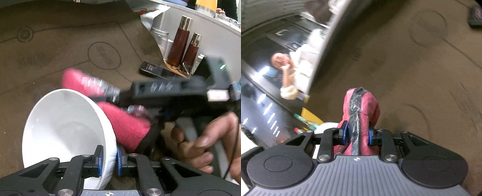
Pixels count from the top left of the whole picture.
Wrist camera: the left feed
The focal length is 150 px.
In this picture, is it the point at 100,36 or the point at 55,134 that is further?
the point at 100,36

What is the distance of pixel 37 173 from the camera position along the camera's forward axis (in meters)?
0.07

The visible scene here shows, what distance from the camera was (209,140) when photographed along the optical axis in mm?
139

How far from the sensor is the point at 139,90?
149 mm

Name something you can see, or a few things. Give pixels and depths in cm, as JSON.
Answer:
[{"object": "black phone", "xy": [157, 71], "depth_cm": 43.0}, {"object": "brown mat", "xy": [7, 62], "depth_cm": 24.8}, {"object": "white counter", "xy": [207, 24], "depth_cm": 43.2}, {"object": "metal tin", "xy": [160, 38], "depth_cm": 47.6}, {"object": "white bowl", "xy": [65, 126], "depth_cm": 16.7}]

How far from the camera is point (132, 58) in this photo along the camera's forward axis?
1.504 ft

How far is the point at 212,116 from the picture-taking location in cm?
16.8

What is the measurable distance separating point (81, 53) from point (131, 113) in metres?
0.27

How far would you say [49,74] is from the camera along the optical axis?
12.31 inches

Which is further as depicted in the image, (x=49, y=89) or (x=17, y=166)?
(x=49, y=89)

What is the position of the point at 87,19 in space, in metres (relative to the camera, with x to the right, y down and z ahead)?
(-0.094, -0.241, 0.402)

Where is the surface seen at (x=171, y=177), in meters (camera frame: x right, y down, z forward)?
(0.029, 0.042, 0.069)

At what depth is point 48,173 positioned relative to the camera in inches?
2.64

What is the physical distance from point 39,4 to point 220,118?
1.418 ft

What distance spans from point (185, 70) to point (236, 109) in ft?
1.21

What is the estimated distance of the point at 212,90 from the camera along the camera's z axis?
0.15 meters

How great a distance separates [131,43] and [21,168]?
45.5 centimetres

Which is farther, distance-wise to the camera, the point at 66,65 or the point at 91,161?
the point at 66,65
